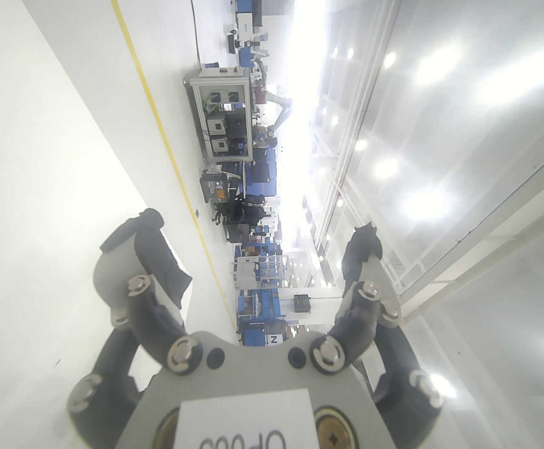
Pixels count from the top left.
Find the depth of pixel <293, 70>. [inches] 215.9 in
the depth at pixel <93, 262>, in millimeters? 389 mm
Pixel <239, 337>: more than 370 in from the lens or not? no
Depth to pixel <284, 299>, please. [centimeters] 659.8 cm
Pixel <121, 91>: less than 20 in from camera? no
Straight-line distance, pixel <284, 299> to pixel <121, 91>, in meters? 6.614 m
